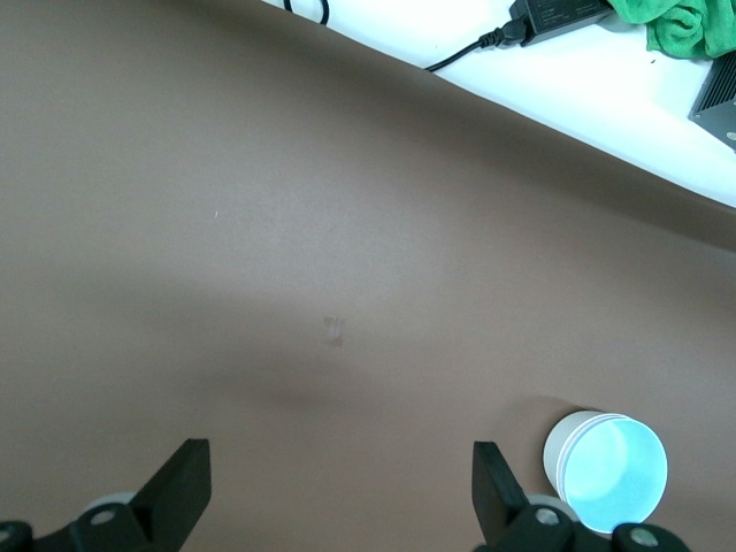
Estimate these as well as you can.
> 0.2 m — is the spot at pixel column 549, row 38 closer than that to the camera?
No
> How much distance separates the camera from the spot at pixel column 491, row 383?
0.479 m
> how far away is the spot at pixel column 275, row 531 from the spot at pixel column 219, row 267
0.269 m
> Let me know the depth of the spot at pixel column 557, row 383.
0.493 m
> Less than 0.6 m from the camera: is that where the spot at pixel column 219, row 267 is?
Yes
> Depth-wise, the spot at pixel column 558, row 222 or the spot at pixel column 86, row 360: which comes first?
The spot at pixel column 86, row 360
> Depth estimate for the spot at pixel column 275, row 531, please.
0.442 m
